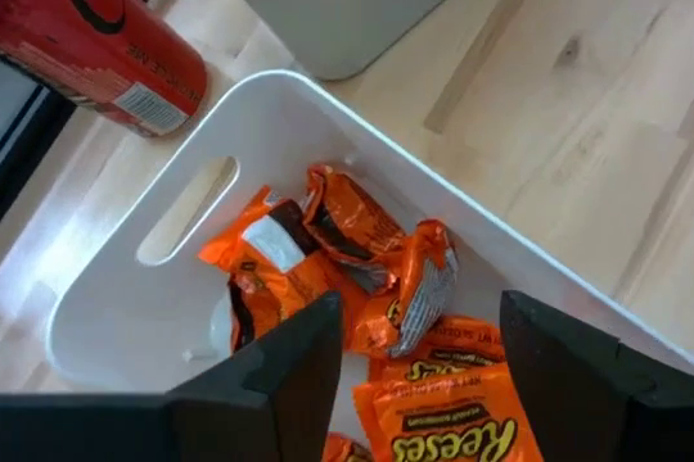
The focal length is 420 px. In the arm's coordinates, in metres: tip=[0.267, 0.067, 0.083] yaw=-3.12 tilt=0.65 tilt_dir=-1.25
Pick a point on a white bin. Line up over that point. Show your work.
White bin: pixel (134, 309)
Spot straight below the gripper: (446, 322)
Error right in the picture ≈ -0.128 m
Error up in the picture ≈ 0.006 m
Picture right, in the arm's axes = (cos(yaw), sin(yaw)) = (cos(-3.12), sin(-3.12)) = (-1.000, -0.022)
Picture up, in the arm's axes = (-sin(yaw), cos(yaw)) = (0.022, -1.000)
Move = error right × picture right + error up × picture up = -0.128 × (-1.000, -0.022) + 0.006 × (0.022, -1.000) = (0.128, -0.003) m
Goal = tip + move = (0.267, 0.067) + (0.128, -0.003) = (0.395, 0.064) m
Length of the move = √(0.128² + (-0.003)²) = 0.128 m
Lined up before moving (within 0.02 m)? 0.128 ≥ 0.02, so no
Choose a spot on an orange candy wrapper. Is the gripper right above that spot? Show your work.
Orange candy wrapper: pixel (449, 417)
Spot straight below the gripper: (446, 322)
Error right in the picture ≈ 0.001 m
Error up in the picture ≈ -0.035 m
Picture right, in the arm's axes = (cos(yaw), sin(yaw)) = (cos(-3.12), sin(-3.12)) = (-1.000, -0.022)
Picture up, in the arm's axes = (-sin(yaw), cos(yaw)) = (0.022, -1.000)
Move = error right × picture right + error up × picture up = 0.001 × (-1.000, -0.022) + (-0.035) × (0.022, -1.000) = (-0.002, 0.035) m
Goal = tip + move = (0.267, 0.067) + (-0.002, 0.035) = (0.265, 0.102) m
Length of the move = √((-0.002)² + 0.035²) = 0.035 m
Lined up (within 0.02 m)? 0.035 ≥ 0.02, so no
